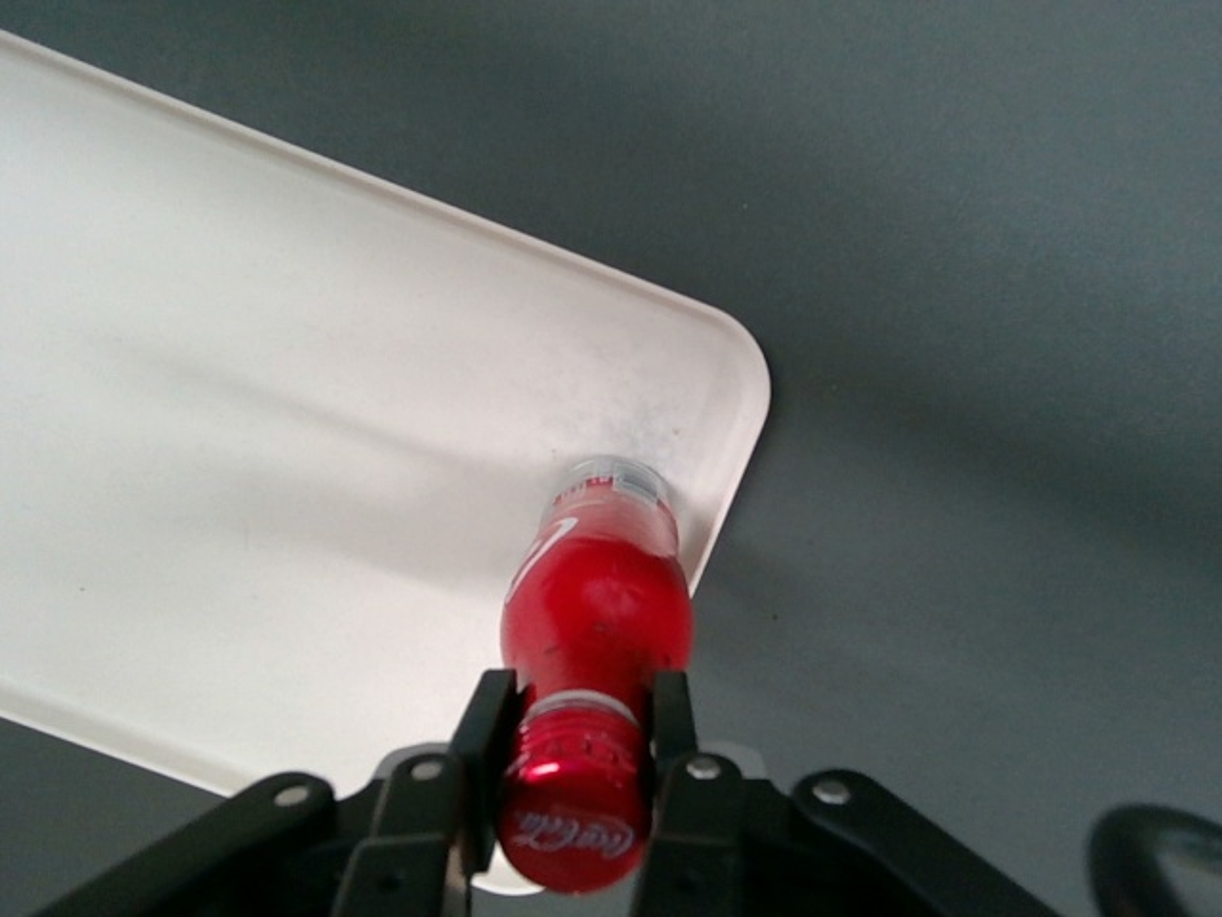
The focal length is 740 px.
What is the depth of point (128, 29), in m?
0.277
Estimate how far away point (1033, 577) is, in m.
0.308
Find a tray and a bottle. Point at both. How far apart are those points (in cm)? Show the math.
Tray: at (302, 392), depth ≈ 29.5 cm
Bottle: at (596, 619), depth ≈ 15.8 cm
Gap in the image plane ≈ 13.7 cm
Depth gap = 29.5 − 15.8 = 13.7 cm
Distance = √(gap in the image plane² + depth gap²) = √(13.7² + 13.7²) = 19.4 cm
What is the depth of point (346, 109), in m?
0.281
